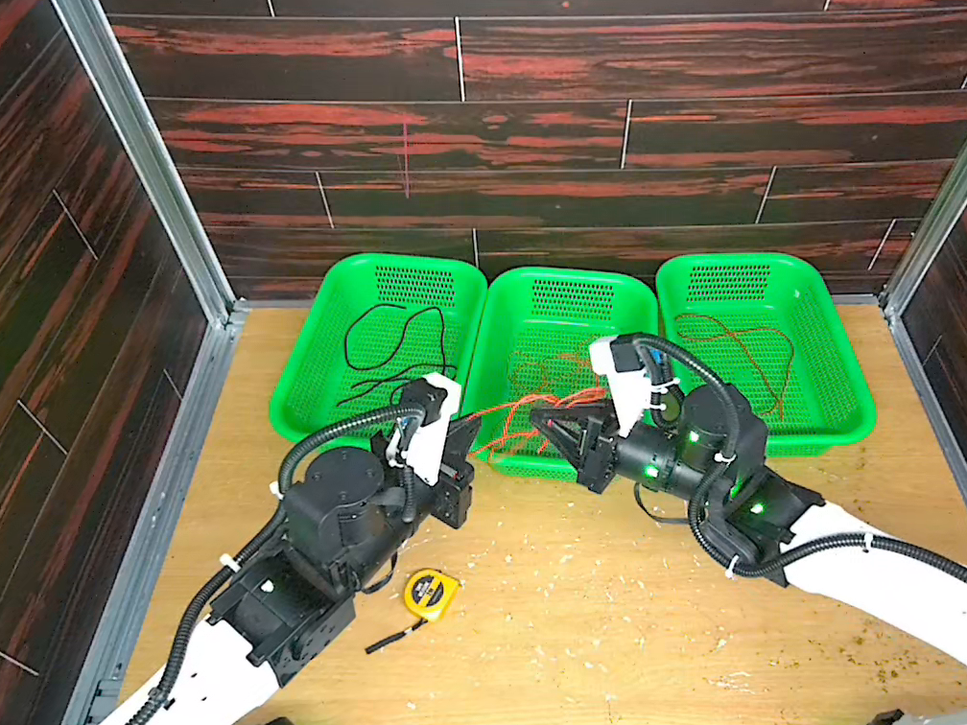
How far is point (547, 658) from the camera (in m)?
0.85
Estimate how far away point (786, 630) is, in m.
0.88
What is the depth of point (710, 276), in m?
1.18
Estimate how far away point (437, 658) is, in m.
0.85
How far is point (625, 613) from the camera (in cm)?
89.1
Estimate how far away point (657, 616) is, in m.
0.89
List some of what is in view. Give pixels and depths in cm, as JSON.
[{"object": "black cable", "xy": [443, 363], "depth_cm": 113.4}, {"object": "dark red cable", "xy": [780, 409], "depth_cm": 106.6}, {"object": "yellow tape measure", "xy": [430, 594], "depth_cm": 88.5}]
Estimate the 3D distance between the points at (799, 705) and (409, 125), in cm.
88.7
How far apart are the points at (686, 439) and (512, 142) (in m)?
0.58
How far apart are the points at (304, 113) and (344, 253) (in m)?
0.25
